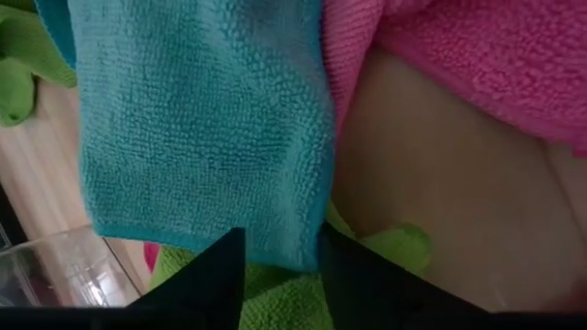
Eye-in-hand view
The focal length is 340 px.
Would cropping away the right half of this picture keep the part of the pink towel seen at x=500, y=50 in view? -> no
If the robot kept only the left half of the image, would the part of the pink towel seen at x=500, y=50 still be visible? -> no
